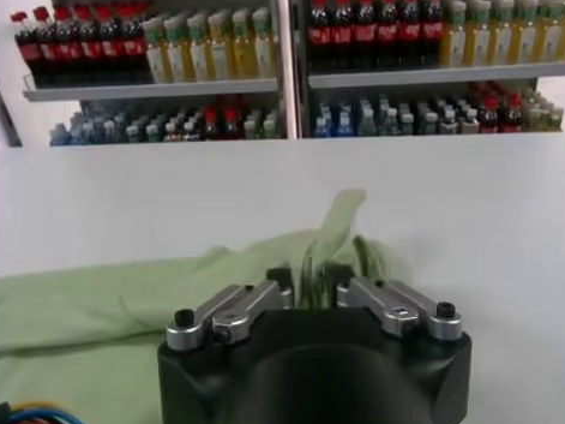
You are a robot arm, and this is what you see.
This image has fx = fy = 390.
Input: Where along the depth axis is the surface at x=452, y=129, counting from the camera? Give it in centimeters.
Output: About 126.0 centimeters from the camera.
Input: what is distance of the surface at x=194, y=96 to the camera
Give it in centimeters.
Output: It's about 156.2 centimeters away.
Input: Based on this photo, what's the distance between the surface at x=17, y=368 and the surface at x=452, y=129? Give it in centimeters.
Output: 129.3 centimeters
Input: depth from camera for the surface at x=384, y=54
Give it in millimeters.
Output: 1244 millimeters or so.
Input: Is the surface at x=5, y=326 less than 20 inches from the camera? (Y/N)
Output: Y
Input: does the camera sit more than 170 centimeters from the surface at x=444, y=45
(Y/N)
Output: N
